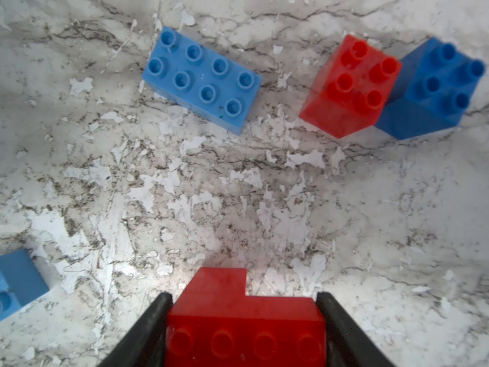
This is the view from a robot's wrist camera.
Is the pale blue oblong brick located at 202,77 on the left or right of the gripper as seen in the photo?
left

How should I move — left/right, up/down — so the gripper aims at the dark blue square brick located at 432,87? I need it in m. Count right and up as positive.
[0.096, 0.082]

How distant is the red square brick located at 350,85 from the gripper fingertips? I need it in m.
0.112

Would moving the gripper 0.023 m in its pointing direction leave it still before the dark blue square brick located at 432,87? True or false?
True

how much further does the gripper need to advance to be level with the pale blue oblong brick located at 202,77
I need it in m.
0.072

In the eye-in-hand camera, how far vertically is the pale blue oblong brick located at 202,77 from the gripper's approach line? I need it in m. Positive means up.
0.086

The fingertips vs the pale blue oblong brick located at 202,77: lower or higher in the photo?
Lower

